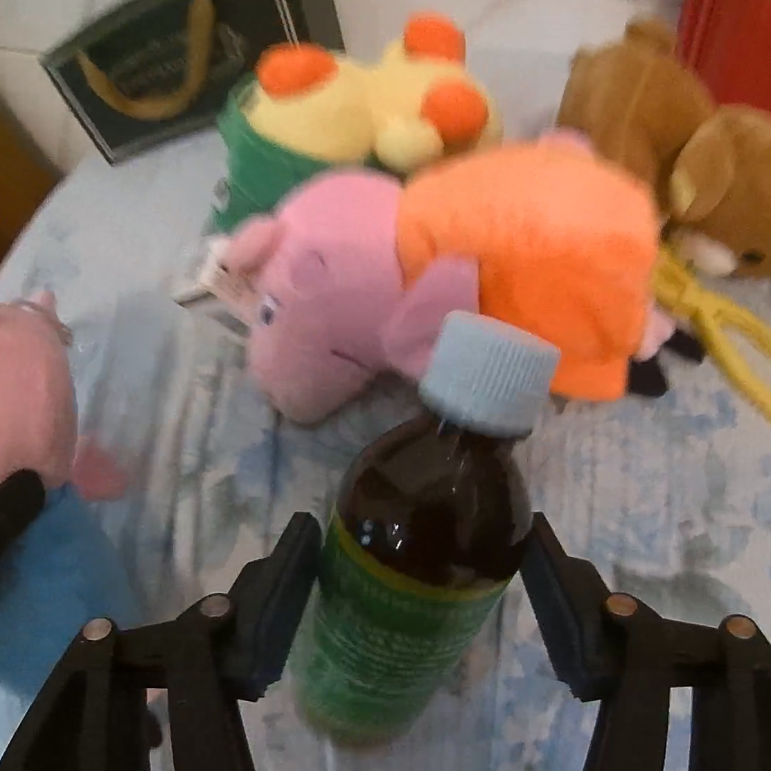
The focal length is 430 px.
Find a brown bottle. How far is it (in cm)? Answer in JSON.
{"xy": [429, 525], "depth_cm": 9.0}
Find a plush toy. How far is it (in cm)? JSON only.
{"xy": [314, 109], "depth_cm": 19.4}
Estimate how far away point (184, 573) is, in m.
0.191
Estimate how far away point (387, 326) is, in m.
0.166
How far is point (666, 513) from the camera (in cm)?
17.7
